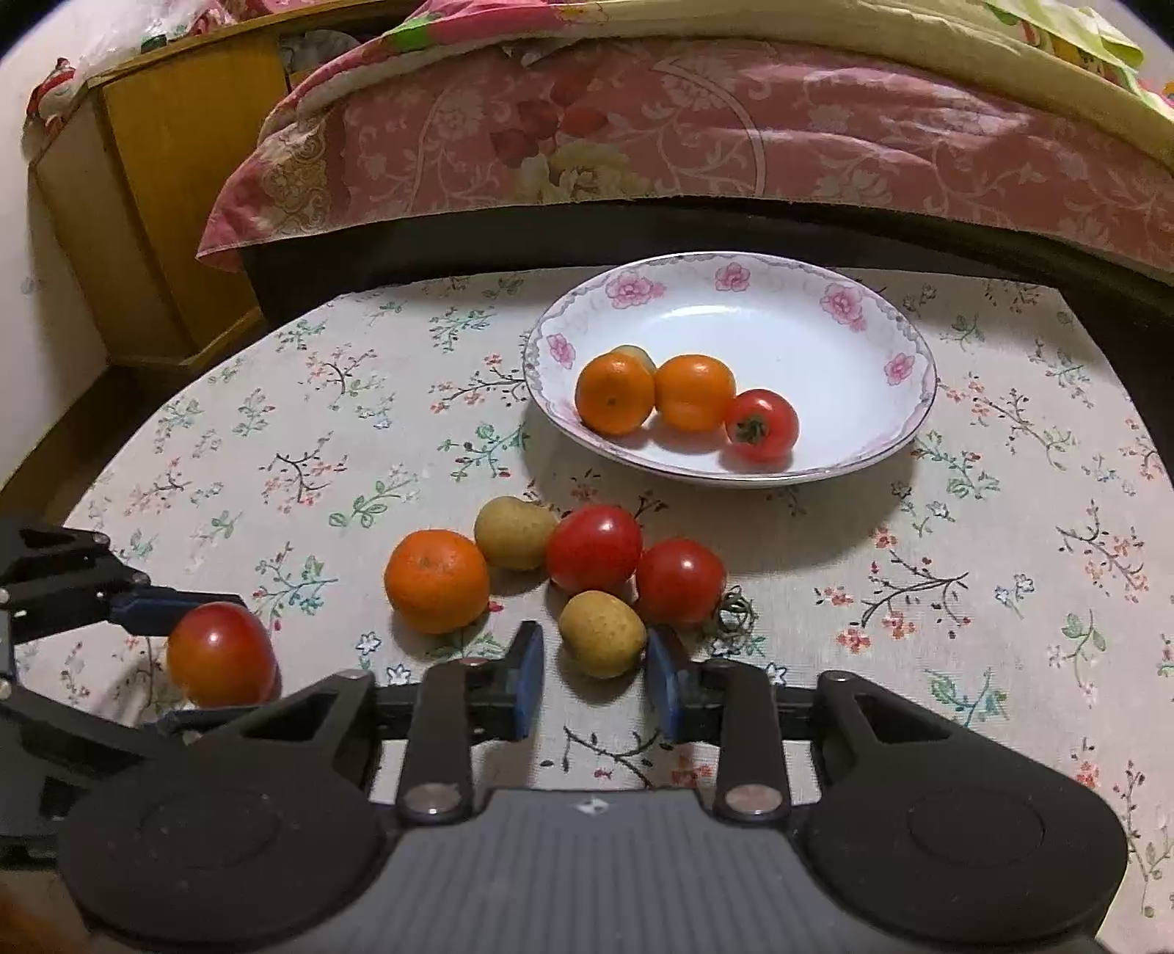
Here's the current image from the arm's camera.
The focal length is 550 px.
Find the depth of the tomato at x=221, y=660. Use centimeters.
14.4
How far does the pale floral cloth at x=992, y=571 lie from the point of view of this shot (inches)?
6.5
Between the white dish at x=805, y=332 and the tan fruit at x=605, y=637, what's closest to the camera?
tan fruit
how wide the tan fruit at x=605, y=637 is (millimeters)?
21
